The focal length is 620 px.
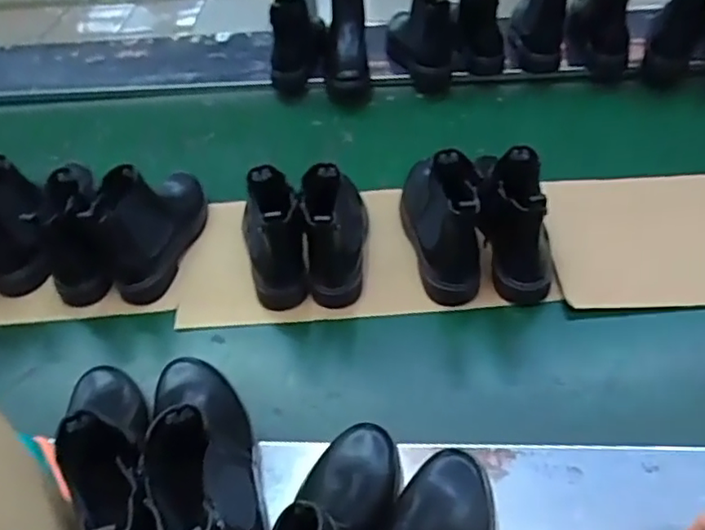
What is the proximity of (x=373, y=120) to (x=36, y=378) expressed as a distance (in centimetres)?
71.2

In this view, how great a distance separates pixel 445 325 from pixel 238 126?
0.618 meters

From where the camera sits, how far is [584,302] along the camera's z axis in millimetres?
1111

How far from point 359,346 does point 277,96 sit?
24.55 inches

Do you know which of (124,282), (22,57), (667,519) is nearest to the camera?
(667,519)

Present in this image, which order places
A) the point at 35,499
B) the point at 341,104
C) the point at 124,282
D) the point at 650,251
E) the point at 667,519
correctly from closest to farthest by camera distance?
the point at 35,499 < the point at 667,519 < the point at 124,282 < the point at 650,251 < the point at 341,104

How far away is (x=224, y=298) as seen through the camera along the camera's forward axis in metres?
0.873

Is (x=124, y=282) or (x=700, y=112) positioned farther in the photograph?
(x=700, y=112)

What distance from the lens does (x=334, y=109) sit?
1.164 m

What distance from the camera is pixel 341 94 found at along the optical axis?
1.155 metres

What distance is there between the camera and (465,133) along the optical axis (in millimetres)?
1123

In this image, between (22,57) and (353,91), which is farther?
(22,57)

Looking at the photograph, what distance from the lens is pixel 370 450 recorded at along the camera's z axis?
0.589m

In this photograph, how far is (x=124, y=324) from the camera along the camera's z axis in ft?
2.845

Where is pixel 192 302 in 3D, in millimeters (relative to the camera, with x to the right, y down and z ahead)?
(-222, 52, 863)

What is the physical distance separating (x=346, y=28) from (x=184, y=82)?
0.355 metres

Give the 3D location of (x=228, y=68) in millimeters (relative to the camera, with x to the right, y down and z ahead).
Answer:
(-265, -419, 1308)

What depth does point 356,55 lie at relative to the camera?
113.7 centimetres

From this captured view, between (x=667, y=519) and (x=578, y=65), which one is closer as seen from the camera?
(x=667, y=519)

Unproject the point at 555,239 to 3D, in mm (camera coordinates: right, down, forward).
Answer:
(341, -43, 1047)

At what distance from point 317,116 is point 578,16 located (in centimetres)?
55.5

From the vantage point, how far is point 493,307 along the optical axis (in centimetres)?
83.1

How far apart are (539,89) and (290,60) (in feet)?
1.599
